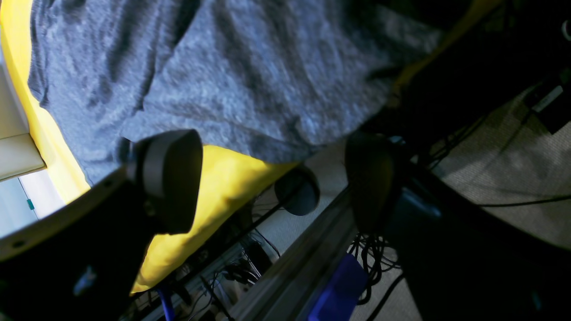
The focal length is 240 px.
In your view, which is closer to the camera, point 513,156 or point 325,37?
point 325,37

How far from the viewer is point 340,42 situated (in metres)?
0.088

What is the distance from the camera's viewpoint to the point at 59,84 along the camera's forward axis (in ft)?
1.177

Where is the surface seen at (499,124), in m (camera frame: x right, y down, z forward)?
(0.551, -0.093, 0.624)

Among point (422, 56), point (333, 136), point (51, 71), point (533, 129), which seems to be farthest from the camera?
point (533, 129)

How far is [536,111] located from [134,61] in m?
0.803

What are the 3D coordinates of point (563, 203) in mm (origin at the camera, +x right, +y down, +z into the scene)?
(689, 106, 594)

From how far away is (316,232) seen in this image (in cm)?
37.7

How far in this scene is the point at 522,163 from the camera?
618 mm

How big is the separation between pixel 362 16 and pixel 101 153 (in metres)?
0.368

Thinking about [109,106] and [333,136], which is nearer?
[333,136]

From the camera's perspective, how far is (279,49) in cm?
10.1

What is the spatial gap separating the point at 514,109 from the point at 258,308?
2.431 feet

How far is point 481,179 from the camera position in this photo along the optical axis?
2.233 ft

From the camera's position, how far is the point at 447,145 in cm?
70.7

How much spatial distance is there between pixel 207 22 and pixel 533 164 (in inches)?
32.55

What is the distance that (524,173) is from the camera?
621 mm
